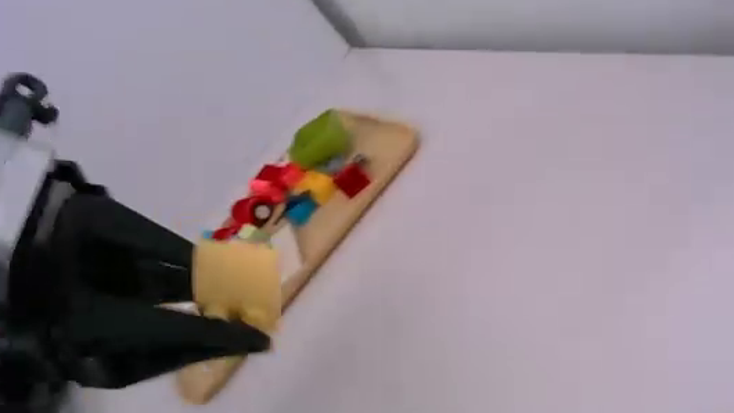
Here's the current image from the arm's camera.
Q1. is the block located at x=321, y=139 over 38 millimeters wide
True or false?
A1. True

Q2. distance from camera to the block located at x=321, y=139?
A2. ~651 millimeters

